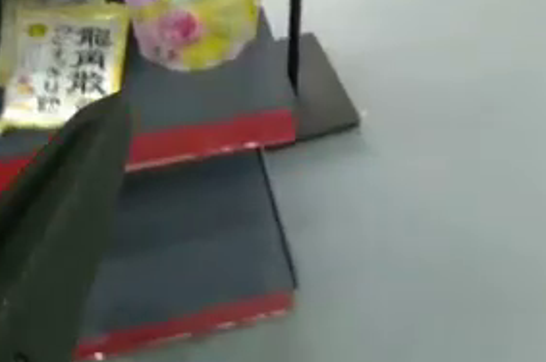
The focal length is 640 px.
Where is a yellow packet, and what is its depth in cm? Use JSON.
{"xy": [70, 39], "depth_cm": 74.6}
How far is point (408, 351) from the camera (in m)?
1.13
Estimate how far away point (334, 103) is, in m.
1.41
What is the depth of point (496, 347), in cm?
115.1
